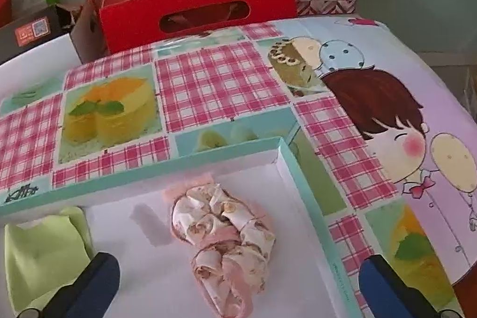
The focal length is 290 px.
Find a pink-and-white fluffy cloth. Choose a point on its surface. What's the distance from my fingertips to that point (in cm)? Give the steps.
Where the fingertips would meet: at (239, 250), depth ≈ 12.9 cm
Pink-and-white fluffy cloth: at (230, 232), depth ≈ 18.1 cm
Forward = object depth - fingertip depth = 18.1 - 12.9 = 5.2 cm
Right of the fingertips ≈ -0.5 cm
Down from the fingertips ≈ 0.3 cm
Distance = sqrt(forward^2 + right^2 + down^2) = sqrt(5.2^2 + (-0.5)^2 + 0.3^2) = 5.2 cm
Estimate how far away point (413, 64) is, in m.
0.301
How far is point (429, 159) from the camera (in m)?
0.221
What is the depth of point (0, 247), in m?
0.192
